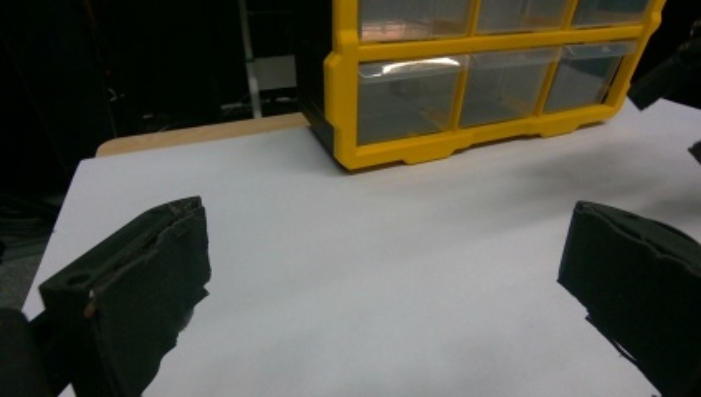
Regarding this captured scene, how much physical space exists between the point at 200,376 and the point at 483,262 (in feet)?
0.653

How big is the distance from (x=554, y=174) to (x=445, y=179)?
11.7cm

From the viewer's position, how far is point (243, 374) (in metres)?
0.194

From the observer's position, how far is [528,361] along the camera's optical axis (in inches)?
7.88

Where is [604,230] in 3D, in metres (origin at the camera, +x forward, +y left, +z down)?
(0.079, -0.056, 0.007)

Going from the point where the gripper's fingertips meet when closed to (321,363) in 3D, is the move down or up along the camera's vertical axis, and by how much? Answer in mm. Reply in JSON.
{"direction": "down", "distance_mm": 84}

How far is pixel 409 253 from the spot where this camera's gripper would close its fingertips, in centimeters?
16.5

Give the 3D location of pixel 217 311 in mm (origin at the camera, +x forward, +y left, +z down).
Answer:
(227, 85, 72)

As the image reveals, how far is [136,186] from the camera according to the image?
0.346 m

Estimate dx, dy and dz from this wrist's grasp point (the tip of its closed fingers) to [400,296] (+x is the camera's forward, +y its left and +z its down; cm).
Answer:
(12.5, -2.4, 5.8)

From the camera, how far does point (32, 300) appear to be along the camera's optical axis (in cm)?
23.2

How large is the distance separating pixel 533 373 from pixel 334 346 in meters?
0.110

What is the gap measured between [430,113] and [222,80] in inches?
60.16

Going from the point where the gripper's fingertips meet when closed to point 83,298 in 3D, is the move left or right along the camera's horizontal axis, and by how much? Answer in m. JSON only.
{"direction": "left", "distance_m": 0.050}

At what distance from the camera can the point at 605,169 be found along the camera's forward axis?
1.246 ft

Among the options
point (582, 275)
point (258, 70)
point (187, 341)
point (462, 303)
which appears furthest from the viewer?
point (258, 70)

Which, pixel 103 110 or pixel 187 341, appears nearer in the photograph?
pixel 187 341

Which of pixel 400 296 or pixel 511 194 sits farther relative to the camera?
pixel 511 194

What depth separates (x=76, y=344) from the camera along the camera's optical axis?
0.056 metres

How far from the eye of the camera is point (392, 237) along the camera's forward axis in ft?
0.941

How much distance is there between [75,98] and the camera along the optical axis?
124.9 cm

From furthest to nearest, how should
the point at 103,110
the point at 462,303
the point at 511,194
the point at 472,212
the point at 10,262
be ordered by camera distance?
the point at 103,110, the point at 10,262, the point at 511,194, the point at 472,212, the point at 462,303

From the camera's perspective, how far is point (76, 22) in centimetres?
115.8

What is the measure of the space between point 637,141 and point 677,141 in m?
0.049

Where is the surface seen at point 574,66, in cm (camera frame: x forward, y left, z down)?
(41.3, -26.0, -15.3)

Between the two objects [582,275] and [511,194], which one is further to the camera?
[511,194]

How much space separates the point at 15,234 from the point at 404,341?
1.587m
